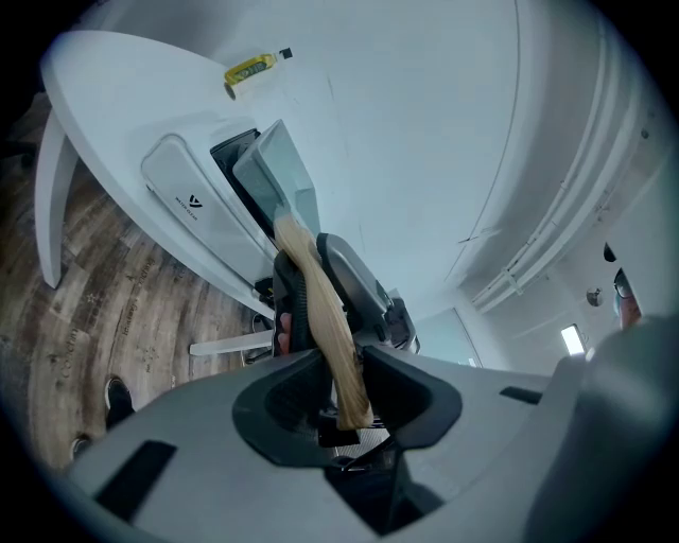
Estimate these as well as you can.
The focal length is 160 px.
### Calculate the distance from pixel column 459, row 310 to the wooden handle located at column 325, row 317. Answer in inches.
Between pixel column 459, row 310 and the wooden handle located at column 325, row 317, the distance is 116.3 in.

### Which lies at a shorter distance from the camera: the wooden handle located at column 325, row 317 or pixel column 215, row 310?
Comparing how far the wooden handle located at column 325, row 317 and pixel column 215, row 310 are from the camera, the nearer is the wooden handle located at column 325, row 317.

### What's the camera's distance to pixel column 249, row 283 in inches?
The depth of pixel column 249, row 283 is 9.4 in.

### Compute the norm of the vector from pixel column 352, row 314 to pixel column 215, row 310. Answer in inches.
The vector from pixel column 352, row 314 to pixel column 215, row 310 has a length of 47.0 in.

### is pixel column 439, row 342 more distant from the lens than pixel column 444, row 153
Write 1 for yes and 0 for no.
1

